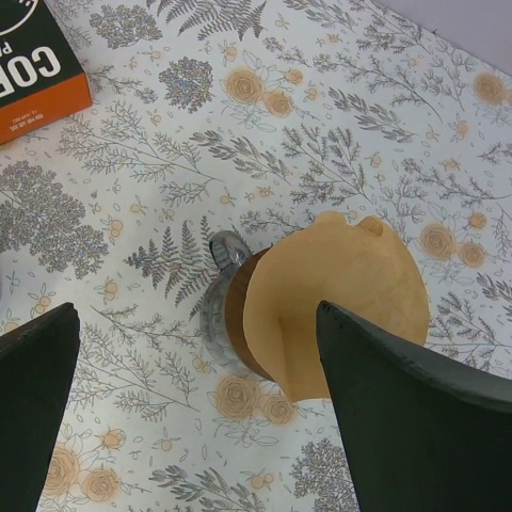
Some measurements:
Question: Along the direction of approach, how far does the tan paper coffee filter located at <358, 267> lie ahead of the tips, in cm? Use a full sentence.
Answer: The approach-axis offset between the TCP and the tan paper coffee filter located at <358, 267> is 6.4 centimetres.

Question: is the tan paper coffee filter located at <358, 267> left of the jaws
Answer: no

